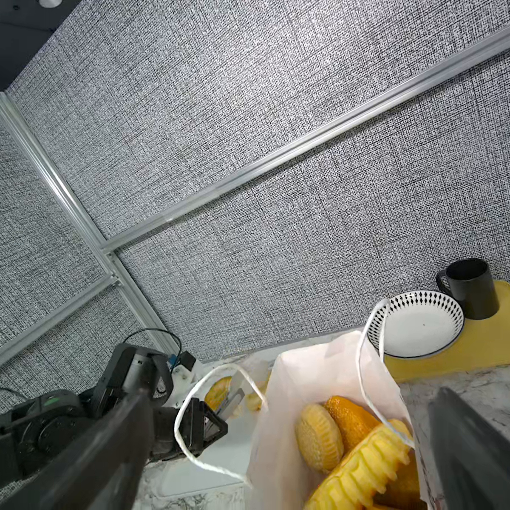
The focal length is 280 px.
The gripper-frame move from the fingertips to the yellow ridged pastry @ <319, 443> is 4 cm to the right, 26 cm down and 14 cm forward.
